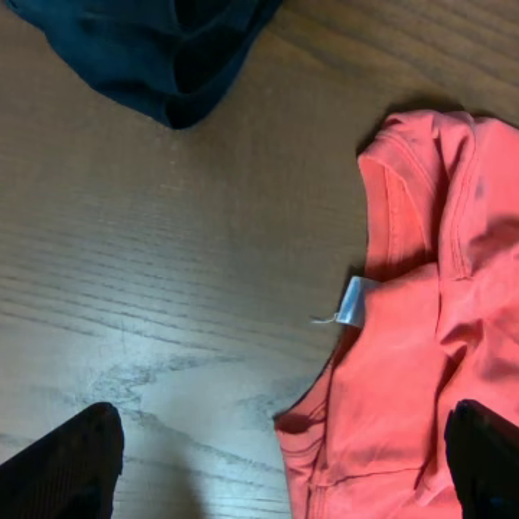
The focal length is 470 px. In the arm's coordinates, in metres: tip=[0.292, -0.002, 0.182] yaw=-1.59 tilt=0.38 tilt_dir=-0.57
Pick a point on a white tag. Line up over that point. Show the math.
White tag: at (351, 312)
Going straight down, the gripper lands at: (217, 274)
Error right in the picture ≈ 0.083 m
Error up in the picture ≈ -0.025 m
Picture right, in the arm's axes = (cos(yaw), sin(yaw)) = (cos(-1.59), sin(-1.59)) = (-0.019, -1.000)
Picture up, in the arm's axes = (-sin(yaw), cos(yaw)) = (1.000, -0.019)
Move = error right × picture right + error up × picture up = 0.083 × (-0.019, -1.000) + (-0.025) × (1.000, -0.019) = (-0.027, -0.083) m
Goal = tip + move = (0.292, -0.002) + (-0.027, -0.083) = (0.265, -0.085) m
Length of the move = √((-0.027)² + (-0.083)²) = 0.087 m
Lined up to begin with (within 0.02 m)? 0.087 ≥ 0.02, so no
